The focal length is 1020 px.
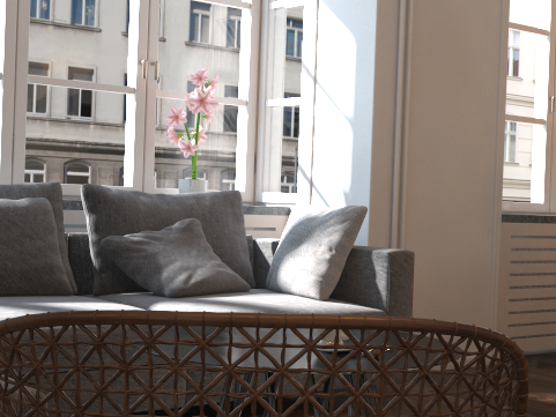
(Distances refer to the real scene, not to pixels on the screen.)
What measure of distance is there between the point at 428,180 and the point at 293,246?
3.34 ft

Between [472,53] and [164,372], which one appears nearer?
[164,372]

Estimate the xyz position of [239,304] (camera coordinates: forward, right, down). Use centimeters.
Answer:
(397, -15, 37)

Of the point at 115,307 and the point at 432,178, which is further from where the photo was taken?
the point at 432,178

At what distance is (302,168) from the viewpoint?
5310 mm

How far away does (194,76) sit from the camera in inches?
203

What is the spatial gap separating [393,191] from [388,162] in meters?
0.14

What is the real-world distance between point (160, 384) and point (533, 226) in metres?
4.77

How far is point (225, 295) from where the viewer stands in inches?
166

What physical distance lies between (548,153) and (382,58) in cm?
164

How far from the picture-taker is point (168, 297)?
13.4ft

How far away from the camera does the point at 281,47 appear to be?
32168 millimetres

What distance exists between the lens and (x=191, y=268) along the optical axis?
4224 millimetres

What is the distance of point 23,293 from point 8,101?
123 cm

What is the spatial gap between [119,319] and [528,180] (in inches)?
1984

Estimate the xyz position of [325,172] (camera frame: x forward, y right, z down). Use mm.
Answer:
(5167, 241, -181)

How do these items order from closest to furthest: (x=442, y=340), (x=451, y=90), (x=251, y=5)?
(x=442, y=340)
(x=451, y=90)
(x=251, y=5)

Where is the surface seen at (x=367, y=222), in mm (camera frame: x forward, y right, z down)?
(4907, 429, 67)

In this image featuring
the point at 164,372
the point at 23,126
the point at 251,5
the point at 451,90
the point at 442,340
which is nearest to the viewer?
the point at 442,340

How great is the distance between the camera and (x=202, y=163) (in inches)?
2131

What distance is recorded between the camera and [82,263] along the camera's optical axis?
14.5 ft

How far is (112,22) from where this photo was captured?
53.7m
